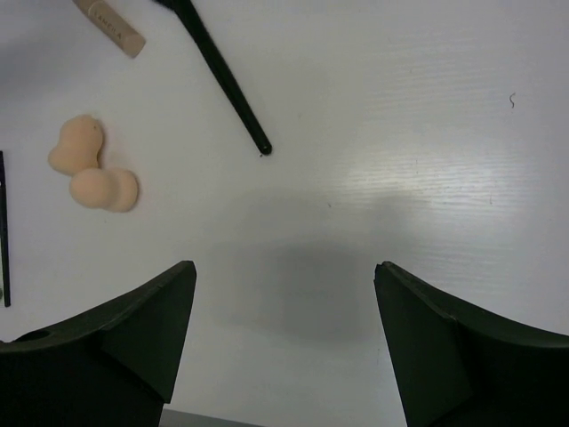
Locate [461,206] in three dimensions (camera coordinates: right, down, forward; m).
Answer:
(0.122, -0.008, 0.247)

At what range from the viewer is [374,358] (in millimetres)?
267

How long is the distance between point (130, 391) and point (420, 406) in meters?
0.08

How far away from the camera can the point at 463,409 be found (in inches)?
2.99

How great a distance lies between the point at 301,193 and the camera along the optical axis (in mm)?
277

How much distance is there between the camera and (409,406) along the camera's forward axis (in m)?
0.11

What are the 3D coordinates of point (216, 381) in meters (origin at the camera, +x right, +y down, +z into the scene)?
(-0.065, 0.143, 0.303)

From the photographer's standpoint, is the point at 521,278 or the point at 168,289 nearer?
the point at 168,289

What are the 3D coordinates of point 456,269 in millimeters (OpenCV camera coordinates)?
(119, 37, 250)

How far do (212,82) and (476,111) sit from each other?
0.21 meters

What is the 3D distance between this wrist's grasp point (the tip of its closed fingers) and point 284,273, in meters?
0.14

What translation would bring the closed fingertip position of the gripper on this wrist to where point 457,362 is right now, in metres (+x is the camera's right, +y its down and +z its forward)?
(0.040, 0.011, -0.071)

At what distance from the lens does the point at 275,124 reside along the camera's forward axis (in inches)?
11.07

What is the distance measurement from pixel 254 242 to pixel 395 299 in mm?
179

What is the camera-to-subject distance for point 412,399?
107 millimetres

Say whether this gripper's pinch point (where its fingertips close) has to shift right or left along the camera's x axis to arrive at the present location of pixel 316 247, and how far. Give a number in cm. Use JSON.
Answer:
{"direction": "right", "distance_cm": 2.3}

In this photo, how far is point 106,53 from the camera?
321mm

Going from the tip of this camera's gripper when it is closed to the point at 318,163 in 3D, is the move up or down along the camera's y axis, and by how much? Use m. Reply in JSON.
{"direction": "up", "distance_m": 0.064}

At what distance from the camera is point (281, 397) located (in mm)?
288

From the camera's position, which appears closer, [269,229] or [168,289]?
[168,289]

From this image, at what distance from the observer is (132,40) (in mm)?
299

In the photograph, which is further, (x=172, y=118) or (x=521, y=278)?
(x=172, y=118)

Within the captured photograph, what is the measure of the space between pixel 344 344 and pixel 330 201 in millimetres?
112

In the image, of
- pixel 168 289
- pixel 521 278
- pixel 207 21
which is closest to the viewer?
pixel 168 289

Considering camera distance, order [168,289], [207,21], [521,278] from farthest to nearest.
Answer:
[207,21], [521,278], [168,289]

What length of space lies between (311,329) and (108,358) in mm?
218

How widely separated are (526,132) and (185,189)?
0.865 ft
